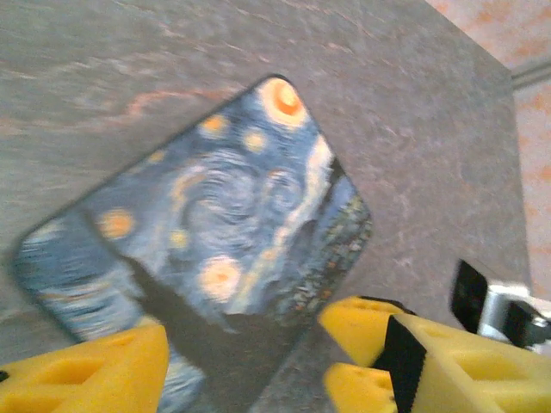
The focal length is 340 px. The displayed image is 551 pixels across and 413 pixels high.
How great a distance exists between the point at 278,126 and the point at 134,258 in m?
0.108

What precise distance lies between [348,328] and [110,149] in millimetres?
210

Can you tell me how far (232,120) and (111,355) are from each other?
13.5 centimetres

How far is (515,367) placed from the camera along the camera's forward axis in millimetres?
64

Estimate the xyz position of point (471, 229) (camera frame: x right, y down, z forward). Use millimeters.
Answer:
(281, 31, 472)

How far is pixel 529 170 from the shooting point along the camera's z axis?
0.645 metres

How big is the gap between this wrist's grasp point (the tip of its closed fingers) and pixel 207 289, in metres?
0.076

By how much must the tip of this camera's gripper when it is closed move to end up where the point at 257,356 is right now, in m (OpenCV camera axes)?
(-0.008, 0.042, 0.080)

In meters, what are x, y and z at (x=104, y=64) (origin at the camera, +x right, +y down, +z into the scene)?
(-0.109, -0.093, 0.219)

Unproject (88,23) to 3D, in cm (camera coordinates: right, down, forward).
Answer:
(-11.8, -11.9, 21.7)

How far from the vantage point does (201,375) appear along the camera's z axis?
156mm

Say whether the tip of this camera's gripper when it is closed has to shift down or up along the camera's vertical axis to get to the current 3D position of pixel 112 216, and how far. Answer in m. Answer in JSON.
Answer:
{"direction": "up", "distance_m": 0.031}

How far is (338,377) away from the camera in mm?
188

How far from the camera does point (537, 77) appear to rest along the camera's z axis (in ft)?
2.092

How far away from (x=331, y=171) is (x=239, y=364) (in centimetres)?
12.6

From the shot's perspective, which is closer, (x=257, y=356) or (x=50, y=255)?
(x=50, y=255)

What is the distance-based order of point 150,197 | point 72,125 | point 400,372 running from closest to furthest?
point 400,372 → point 150,197 → point 72,125

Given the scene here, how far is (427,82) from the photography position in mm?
452

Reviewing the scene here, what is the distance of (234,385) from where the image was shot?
16.5 centimetres

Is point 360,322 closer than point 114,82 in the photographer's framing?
No

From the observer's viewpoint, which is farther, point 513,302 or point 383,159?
point 383,159

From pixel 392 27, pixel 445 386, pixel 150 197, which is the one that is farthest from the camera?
pixel 392 27

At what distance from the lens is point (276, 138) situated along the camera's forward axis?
0.197 meters

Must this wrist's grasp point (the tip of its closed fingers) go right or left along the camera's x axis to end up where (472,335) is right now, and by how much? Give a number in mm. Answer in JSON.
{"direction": "right", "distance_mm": 44}

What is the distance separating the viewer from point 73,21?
0.212 meters

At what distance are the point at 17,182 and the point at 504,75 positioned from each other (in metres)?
0.749

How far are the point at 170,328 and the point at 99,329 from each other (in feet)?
0.096
